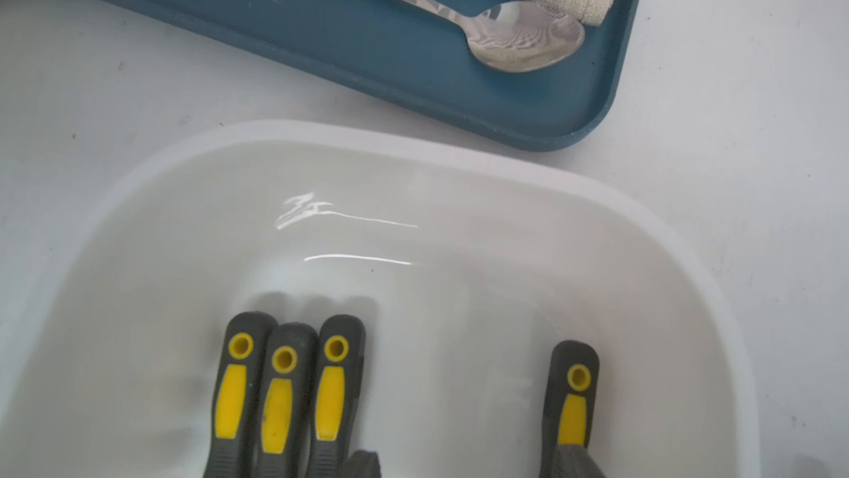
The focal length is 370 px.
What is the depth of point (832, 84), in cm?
20.1
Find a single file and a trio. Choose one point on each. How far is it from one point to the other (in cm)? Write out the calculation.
Single file: pixel (570, 396), depth ≈ 13.2 cm
Trio: pixel (278, 406), depth ≈ 12.6 cm
Difference in the image plane ≈ 10.1 cm
Depth difference = 13.2 - 12.6 = 0.6 cm
Total distance = √(difference in the image plane² + depth difference²) = √(10.1² + 0.6²) = 10.1 cm
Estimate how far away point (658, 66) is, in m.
0.19
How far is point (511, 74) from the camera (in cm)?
17.9
